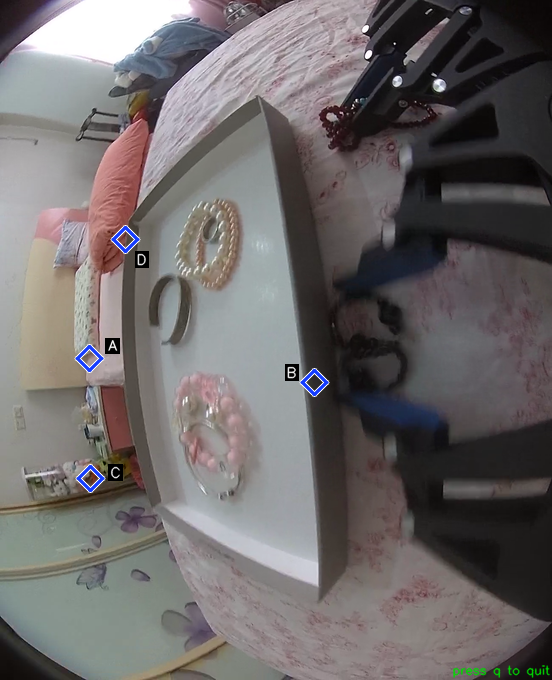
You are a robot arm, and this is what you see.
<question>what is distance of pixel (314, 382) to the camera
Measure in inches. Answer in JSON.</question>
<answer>{"answer_in": 4.1}</answer>
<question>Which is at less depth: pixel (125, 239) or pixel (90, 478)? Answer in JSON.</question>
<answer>{"answer": "pixel (125, 239)"}</answer>
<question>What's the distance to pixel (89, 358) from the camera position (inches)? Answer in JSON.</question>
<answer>{"answer_in": 58.8}</answer>
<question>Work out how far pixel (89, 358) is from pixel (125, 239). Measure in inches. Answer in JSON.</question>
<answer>{"answer_in": 39.8}</answer>
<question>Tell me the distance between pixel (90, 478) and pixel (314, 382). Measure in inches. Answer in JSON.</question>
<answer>{"answer_in": 81.2}</answer>
